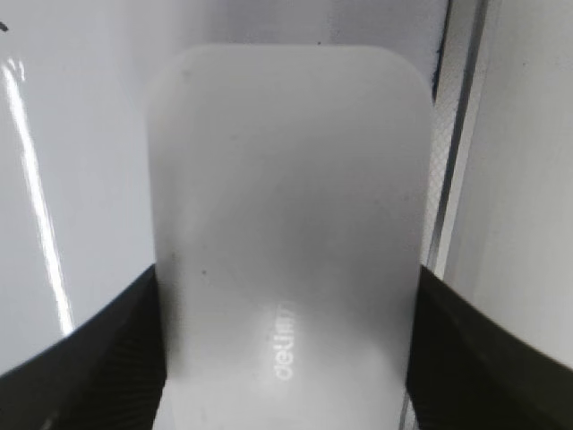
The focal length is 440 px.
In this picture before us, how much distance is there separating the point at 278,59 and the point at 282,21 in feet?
0.294

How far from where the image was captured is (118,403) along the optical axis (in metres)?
0.080

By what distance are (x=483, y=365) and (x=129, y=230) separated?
17.2cm

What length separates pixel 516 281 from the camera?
22.1 cm

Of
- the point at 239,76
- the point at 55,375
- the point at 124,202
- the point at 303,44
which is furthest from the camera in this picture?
the point at 124,202

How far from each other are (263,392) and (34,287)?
0.165m

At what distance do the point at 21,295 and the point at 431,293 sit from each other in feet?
0.689

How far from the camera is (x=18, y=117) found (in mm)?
189

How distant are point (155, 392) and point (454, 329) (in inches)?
2.64

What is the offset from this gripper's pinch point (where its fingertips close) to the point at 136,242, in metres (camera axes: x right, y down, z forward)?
(-0.071, -0.005, 0.088)

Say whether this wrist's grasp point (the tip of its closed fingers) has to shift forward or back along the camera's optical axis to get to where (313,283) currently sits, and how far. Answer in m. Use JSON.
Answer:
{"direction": "back", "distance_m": 0.020}

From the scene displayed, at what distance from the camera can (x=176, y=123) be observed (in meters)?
0.093

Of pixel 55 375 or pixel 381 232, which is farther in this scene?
pixel 381 232

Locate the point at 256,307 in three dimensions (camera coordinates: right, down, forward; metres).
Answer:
(-0.007, 0.025, 0.102)

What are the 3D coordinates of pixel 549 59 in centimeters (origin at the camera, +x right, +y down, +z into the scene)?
(10.7, -5.7, 18.2)

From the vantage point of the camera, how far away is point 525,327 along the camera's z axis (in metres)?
0.231

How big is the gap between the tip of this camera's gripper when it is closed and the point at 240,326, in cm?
2.1

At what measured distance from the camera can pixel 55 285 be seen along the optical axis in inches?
8.64

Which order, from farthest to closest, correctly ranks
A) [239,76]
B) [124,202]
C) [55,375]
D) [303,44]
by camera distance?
[124,202] > [303,44] > [239,76] > [55,375]

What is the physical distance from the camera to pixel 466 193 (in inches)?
8.02

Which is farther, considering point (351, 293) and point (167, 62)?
point (167, 62)

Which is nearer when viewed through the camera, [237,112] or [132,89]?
[237,112]

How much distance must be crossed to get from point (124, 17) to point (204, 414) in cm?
14.5

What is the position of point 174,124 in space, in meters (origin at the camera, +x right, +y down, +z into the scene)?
(-0.024, -0.016, 0.093)

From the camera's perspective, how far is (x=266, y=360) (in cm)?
10.5

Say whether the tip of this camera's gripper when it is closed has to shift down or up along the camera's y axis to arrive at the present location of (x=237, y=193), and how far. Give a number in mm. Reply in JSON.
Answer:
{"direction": "up", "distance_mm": 27}

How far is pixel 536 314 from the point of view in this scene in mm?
228
